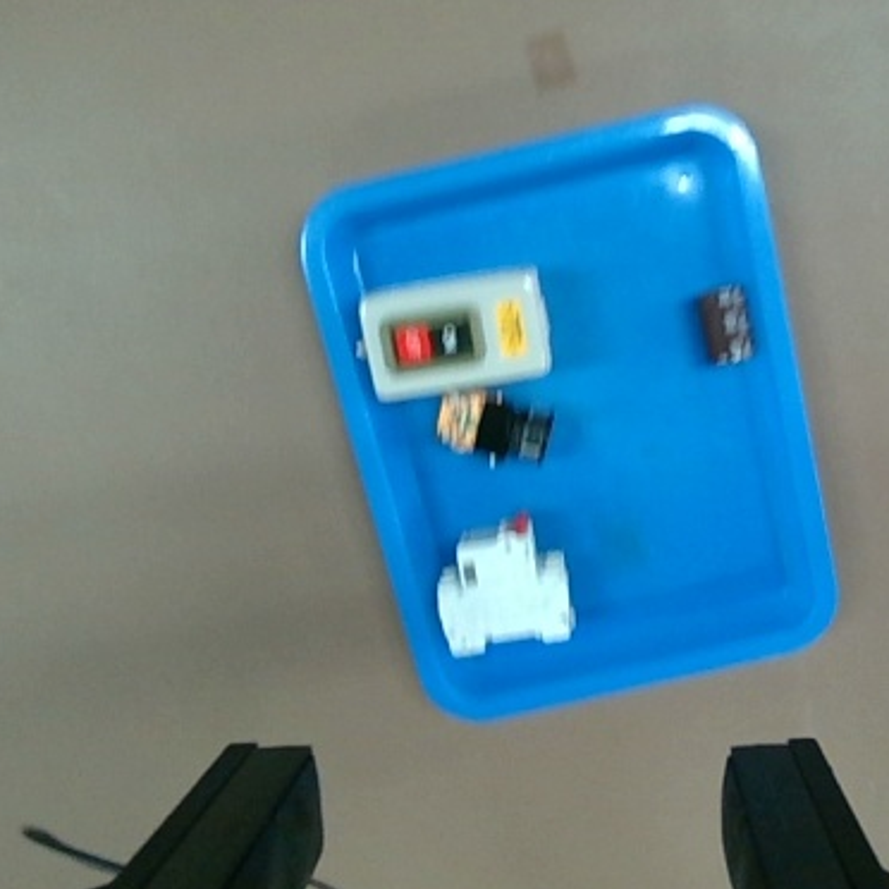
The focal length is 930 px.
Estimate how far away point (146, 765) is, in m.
0.61
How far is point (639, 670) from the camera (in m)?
0.57
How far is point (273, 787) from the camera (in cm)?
15.8
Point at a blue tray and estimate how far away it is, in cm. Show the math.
Pixel: (677, 493)
Edge pixels: (516, 149), (643, 683)
Size in pixels = √((643 − 516)² + (683 − 149)²) = 549 px
True size ≈ 32.7 cm
Depth = focal length × true size / size in pixels = 930 × 32.7 / 549 = 55.4 cm
